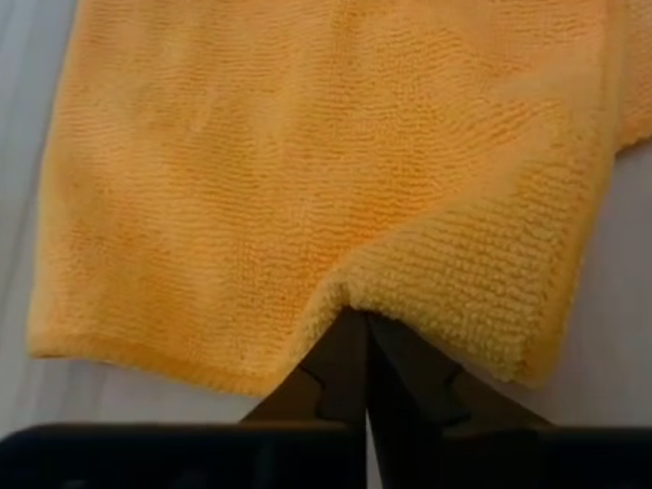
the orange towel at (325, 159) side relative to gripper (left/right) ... left
